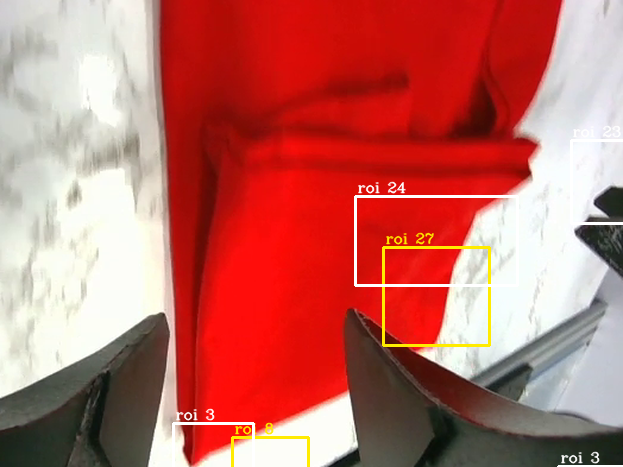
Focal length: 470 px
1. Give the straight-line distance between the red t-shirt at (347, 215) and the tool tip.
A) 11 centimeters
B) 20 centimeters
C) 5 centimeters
A)
